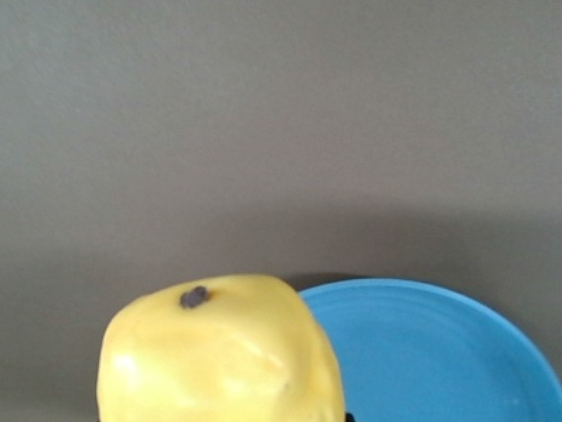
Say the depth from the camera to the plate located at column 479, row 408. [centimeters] 27.2 cm
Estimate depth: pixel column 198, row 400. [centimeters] 11.0 cm
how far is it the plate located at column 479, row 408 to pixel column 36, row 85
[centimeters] 26.8 cm
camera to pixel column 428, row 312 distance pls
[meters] 0.263 m
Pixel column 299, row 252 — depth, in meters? 0.269 m
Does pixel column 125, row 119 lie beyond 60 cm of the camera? no
